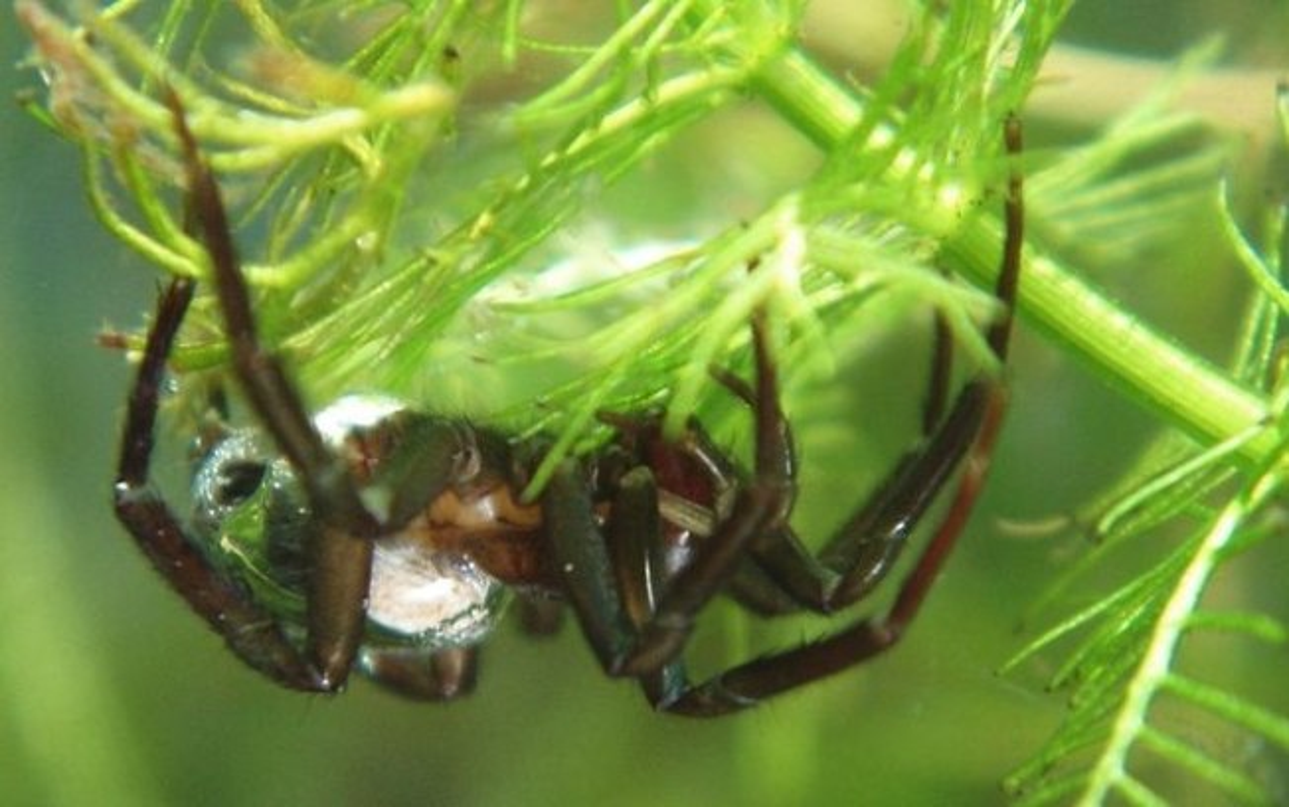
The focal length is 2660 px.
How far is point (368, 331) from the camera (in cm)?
6.9
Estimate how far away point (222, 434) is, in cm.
7.8
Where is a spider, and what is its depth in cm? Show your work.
Location: (463, 529)
Edge pixels: (115, 505), (961, 529)
Span in pixels = sqrt((961 - 115)^2 + (529 - 505)^2) = 846 px
Physical span: about 2.4 cm
Depth = focal length * physical span / span in pixels = 2660 * 2.4 / 846 = 7.5 cm
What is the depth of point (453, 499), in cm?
7.8
